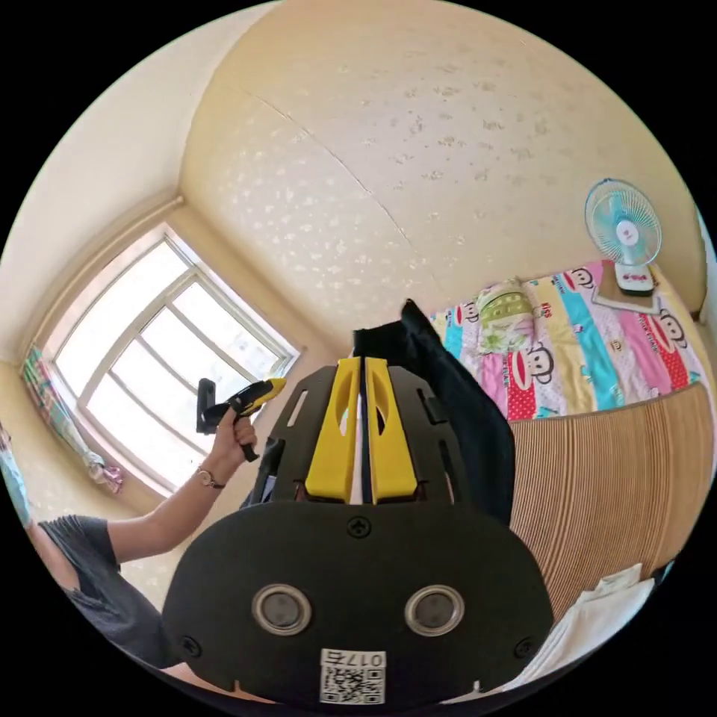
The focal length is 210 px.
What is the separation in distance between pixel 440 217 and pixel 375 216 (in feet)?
1.257

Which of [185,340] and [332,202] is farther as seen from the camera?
[185,340]

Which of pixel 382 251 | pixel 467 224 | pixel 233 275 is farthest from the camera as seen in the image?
pixel 233 275

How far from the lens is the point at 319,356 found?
2.185 m

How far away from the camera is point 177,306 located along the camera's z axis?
5.135 ft

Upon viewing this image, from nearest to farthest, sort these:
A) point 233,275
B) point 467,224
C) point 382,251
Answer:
point 467,224 < point 382,251 < point 233,275

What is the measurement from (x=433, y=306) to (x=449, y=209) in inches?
26.80

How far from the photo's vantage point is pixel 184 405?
1516mm

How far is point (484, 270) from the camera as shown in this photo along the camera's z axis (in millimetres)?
1050

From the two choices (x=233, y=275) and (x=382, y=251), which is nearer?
(x=382, y=251)

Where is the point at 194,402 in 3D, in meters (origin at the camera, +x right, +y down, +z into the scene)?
(-1.546, 0.340, 1.577)

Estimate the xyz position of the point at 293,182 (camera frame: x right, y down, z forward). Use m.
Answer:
(-0.432, -1.186, 1.013)

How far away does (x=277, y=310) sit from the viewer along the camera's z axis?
1.988 meters

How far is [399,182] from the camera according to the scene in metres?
0.856

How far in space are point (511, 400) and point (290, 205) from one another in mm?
1712

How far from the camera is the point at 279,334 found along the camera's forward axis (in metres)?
1.963

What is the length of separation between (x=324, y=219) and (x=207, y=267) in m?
1.336

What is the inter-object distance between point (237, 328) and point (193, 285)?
69.5 centimetres

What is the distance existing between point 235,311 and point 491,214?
7.421 ft

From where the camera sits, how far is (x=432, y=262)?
45.96 inches

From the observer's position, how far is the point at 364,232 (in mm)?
1176

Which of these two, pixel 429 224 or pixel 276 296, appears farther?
pixel 276 296

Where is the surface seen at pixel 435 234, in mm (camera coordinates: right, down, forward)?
(427, -749, 1017)
